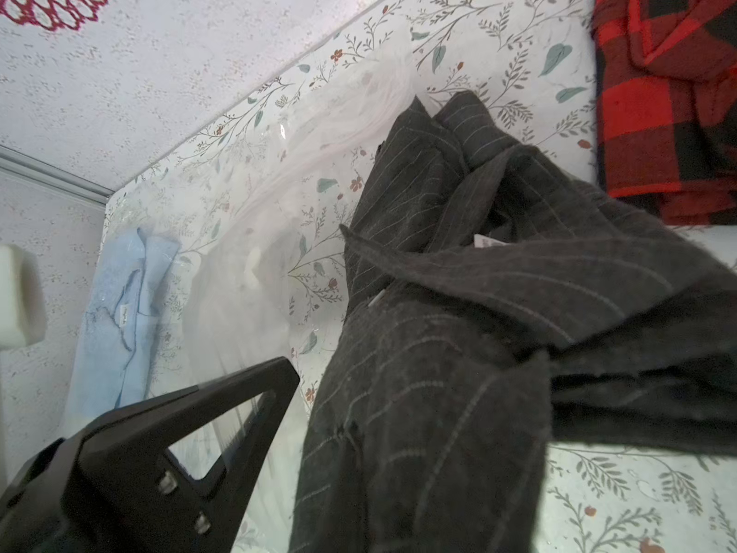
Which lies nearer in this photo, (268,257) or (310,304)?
(310,304)

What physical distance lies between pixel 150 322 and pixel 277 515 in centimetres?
35.4

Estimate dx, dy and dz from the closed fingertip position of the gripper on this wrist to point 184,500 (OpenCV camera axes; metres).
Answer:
(-0.071, 0.029, 0.023)

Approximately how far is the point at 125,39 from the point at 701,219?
0.687 meters

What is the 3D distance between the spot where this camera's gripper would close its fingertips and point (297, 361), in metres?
0.264

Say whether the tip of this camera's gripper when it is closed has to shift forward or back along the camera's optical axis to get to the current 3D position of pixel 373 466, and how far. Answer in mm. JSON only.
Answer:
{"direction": "back", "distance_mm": 25}

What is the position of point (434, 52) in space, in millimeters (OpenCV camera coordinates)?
(74, -234, 341)

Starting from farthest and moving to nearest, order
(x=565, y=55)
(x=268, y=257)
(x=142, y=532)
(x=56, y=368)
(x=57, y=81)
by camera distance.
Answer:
1. (x=56, y=368)
2. (x=57, y=81)
3. (x=268, y=257)
4. (x=565, y=55)
5. (x=142, y=532)

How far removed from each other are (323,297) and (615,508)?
0.281 metres

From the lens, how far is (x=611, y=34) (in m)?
0.250

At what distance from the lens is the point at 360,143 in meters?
0.364

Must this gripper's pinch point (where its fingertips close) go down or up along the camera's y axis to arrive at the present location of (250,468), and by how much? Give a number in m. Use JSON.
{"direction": "down", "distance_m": 0.031}

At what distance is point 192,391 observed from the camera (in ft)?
0.460

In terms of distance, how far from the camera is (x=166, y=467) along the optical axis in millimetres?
117

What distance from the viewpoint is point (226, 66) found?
0.498m

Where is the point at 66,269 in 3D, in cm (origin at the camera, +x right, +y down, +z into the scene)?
(-62.3, -1.4, 64.4)

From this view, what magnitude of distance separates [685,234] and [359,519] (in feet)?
0.901

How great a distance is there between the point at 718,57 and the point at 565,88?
9.1 centimetres

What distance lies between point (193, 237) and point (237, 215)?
10.2cm

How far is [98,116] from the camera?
549mm

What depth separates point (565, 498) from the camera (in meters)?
0.212

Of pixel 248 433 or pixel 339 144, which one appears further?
pixel 339 144

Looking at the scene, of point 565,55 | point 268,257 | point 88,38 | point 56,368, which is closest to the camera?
point 565,55

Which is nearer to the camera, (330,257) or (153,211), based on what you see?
(330,257)

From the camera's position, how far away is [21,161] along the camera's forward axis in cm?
60.2

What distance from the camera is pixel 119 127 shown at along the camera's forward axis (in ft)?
1.887

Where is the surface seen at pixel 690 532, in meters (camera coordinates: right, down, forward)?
(0.190, 0.141, 0.182)
